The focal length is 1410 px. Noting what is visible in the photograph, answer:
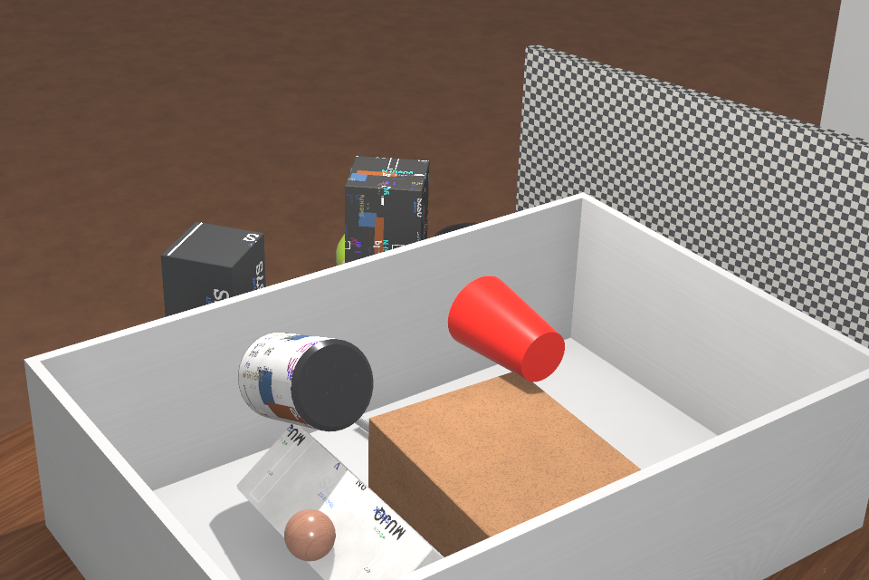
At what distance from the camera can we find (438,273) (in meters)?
1.373

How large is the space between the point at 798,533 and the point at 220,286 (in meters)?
0.543

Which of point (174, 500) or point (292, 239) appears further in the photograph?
point (292, 239)

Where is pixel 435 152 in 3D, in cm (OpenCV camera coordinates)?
(0.4, -35.7, 368.3)

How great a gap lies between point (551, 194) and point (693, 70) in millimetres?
2523

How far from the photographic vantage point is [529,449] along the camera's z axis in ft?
3.890

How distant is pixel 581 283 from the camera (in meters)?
1.489

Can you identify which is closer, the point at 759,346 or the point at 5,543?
the point at 5,543

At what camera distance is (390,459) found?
3.949 ft

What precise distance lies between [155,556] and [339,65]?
334.1 centimetres

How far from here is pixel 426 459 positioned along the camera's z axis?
3.836ft

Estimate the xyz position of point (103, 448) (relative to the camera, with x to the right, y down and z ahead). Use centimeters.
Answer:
(-24.5, 11.7, 104.6)

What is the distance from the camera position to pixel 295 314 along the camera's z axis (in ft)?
4.226

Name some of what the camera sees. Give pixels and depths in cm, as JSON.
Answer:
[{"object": "ball", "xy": [310, 535], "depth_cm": 107.5}, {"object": "cup", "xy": [505, 329], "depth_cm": 126.5}]

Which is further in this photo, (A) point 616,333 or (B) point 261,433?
(A) point 616,333

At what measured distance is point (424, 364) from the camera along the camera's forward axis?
1415mm

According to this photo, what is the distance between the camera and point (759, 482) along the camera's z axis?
1128 mm

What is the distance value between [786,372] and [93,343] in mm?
610
